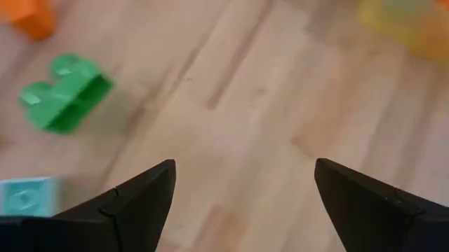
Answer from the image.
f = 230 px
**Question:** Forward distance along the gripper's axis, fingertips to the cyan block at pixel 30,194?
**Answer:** About 48 millimeters.

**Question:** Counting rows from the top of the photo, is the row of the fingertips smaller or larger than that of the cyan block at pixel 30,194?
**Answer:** The row number is smaller for the fingertips.

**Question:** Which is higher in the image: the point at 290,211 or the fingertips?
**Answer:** The fingertips are higher in the image.

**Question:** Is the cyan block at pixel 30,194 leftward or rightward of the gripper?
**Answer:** Left, judging by the image.

